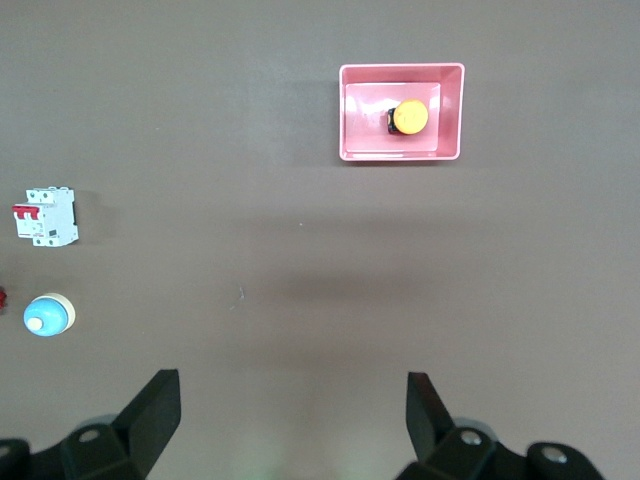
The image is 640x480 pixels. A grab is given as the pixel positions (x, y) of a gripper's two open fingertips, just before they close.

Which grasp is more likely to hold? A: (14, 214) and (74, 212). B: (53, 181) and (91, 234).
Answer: A

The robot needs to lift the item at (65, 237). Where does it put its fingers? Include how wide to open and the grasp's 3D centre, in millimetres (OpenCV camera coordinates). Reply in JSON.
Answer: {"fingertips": [[44, 247], [45, 183]], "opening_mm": 89, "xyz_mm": [-379, -34, 523]}

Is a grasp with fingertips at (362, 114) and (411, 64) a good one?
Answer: No

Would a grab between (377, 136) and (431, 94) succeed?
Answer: Yes

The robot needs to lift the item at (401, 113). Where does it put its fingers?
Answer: [[396, 95], [415, 141]]

